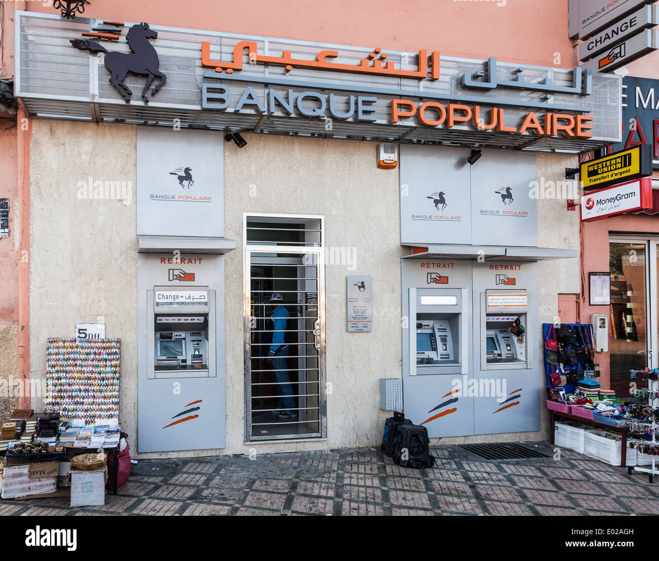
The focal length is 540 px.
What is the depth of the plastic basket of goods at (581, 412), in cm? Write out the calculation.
Edge pixels: (571, 409), (592, 414)
True span ≈ 27.7 cm
Span in pixels = √((592 - 571)² + (414 - 409)²) = 22 px
Depth = focal length · true span / span in pixels = 540 · 27.7 / 22 = 679.9 cm
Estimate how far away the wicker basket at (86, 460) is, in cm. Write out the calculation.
Edge pixels: (71, 462), (106, 460)
True span ≈ 31.8 cm
Span in pixels = √((106 - 71)² + (462 - 460)²) = 35 px
Depth = focal length · true span / span in pixels = 540 · 31.8 / 35 = 490.6 cm
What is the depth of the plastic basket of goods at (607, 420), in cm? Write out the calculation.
Edge pixels: (592, 416), (626, 423)
True span ≈ 39.7 cm
Span in pixels = √((626 - 592)² + (423 - 416)²) = 35 px
Depth = focal length · true span / span in pixels = 540 · 39.7 / 35 = 612.5 cm
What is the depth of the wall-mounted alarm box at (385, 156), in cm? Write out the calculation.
Edge pixels: (386, 143), (386, 169)
True span ≈ 33.3 cm
Span in pixels = 169 - 143 = 26 px
Depth = focal length · true span / span in pixels = 540 · 33.3 / 26 = 691.6 cm
